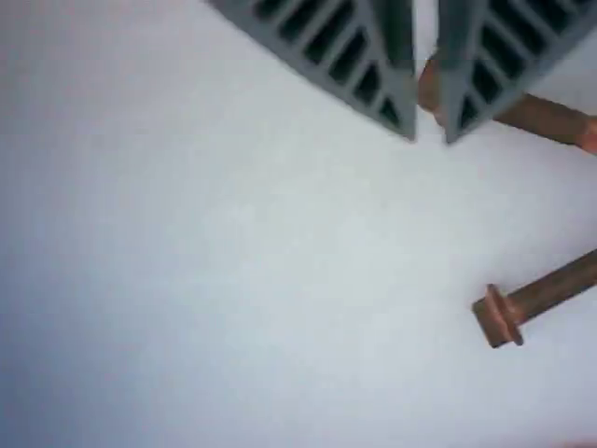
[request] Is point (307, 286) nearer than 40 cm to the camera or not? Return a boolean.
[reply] True
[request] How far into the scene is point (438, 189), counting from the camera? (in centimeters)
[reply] About 25.9 cm from the camera.
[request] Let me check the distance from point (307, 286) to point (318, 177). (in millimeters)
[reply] Roughly 71 mm in a straight line.
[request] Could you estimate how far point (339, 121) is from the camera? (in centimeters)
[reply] Point (339, 121) sits about 28.6 cm away.
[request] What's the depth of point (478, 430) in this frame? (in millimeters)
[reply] I'd estimate 202 mm.
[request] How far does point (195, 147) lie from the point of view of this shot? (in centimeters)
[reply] The camera is 28.7 cm from point (195, 147).
